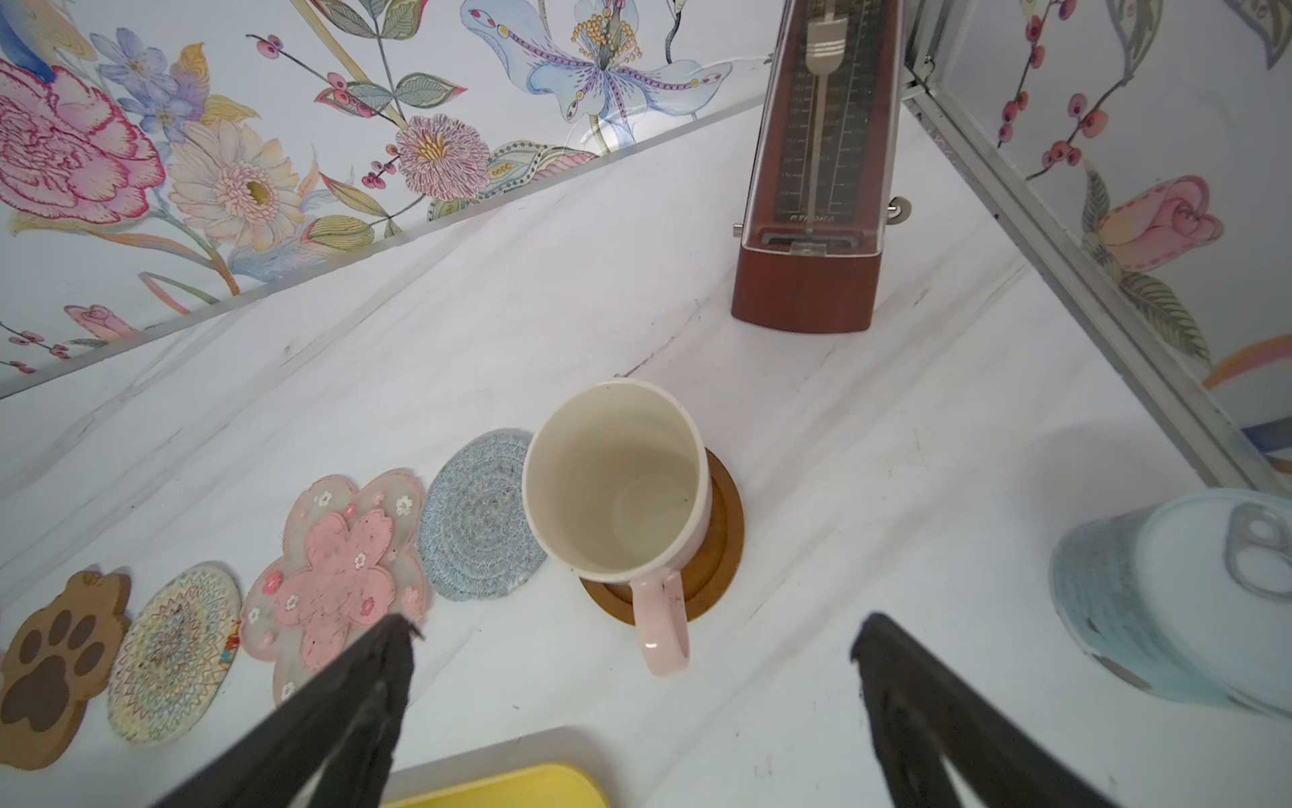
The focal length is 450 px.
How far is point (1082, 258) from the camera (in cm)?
33.7
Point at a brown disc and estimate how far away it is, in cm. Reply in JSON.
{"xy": [710, 570], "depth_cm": 25.9}
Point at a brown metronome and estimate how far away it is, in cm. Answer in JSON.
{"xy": [818, 211], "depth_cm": 25.3}
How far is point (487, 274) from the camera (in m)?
0.413
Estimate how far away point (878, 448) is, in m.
0.272
